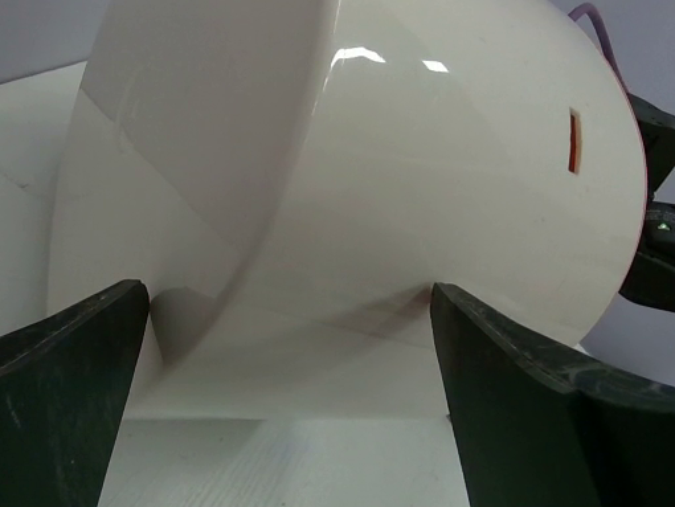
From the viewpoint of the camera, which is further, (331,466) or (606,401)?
(331,466)

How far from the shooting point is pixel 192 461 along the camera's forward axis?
287mm

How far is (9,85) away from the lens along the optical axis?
1.025ft

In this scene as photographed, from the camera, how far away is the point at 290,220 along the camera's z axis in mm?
114

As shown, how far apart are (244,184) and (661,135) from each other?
32.6 cm

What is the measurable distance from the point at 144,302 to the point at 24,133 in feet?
0.740

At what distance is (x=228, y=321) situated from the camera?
0.410ft

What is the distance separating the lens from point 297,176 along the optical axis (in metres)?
0.111

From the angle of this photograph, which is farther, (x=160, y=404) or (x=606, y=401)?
(x=160, y=404)

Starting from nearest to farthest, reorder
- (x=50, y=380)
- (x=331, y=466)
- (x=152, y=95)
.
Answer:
(x=50, y=380) < (x=152, y=95) < (x=331, y=466)

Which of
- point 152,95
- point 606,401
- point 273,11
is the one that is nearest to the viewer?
point 606,401

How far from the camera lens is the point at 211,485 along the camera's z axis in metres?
0.288

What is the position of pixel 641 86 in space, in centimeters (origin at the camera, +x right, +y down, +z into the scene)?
(34.5, -19.0, 60.1)

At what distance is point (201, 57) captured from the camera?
14.6cm

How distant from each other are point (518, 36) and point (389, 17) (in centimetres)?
5.6

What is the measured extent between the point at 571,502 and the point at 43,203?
0.307 meters

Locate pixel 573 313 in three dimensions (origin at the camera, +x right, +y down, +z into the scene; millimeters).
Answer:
(84, 21, 190)

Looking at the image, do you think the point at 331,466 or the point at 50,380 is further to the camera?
the point at 331,466

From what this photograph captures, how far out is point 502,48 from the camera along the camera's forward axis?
14.7cm

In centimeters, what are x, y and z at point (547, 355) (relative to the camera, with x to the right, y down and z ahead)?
(3.6, 1.8, 9.3)

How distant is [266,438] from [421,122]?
257 millimetres

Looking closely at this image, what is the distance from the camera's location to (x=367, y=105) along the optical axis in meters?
0.116

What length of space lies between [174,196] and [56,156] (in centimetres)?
21.7
